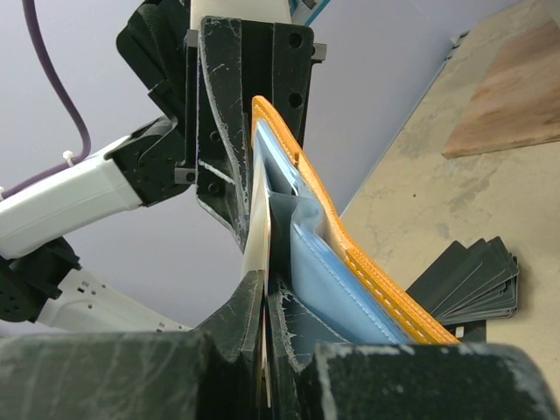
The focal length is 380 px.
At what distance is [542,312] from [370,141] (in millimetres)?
572

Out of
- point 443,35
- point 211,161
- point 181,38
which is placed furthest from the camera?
point 443,35

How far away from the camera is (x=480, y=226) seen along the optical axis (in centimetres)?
43.6

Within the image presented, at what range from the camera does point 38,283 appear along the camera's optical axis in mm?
394

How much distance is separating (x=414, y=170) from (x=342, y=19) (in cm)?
37.4

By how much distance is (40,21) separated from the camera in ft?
2.121

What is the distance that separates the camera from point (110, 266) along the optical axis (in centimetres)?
72.8

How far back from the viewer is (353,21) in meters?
0.795

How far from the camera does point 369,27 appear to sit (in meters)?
0.806

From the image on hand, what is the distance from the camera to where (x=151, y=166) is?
31.3cm

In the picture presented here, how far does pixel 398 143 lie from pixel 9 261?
25.34 inches

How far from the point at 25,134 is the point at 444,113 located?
0.731 metres

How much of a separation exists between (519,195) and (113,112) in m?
0.654

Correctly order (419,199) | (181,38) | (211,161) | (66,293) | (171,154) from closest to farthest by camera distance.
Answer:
1. (211,161)
2. (181,38)
3. (171,154)
4. (66,293)
5. (419,199)

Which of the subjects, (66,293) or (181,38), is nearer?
(181,38)

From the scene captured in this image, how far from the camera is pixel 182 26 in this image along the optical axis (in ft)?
0.857

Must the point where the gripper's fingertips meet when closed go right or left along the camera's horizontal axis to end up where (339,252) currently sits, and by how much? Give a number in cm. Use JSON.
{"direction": "right", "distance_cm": 2.1}

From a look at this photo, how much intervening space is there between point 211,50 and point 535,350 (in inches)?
12.99

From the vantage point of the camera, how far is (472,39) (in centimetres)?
73.2

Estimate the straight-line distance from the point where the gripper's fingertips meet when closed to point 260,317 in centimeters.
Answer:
5.3

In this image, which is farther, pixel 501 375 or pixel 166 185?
pixel 166 185

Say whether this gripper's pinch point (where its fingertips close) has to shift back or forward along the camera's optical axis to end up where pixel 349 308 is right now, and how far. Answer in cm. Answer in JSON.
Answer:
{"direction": "back", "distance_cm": 6.3}

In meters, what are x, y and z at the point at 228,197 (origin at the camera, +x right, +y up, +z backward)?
(-0.029, 0.007, -0.211)

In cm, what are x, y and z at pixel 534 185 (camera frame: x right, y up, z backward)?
(27.0, 2.6, -40.7)

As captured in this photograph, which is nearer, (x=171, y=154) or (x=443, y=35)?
(x=171, y=154)

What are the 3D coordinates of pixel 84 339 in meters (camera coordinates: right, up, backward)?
(-0.017, -0.011, -0.033)

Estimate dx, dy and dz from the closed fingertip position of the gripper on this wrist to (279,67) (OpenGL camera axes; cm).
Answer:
(0.5, 10.2, -5.0)
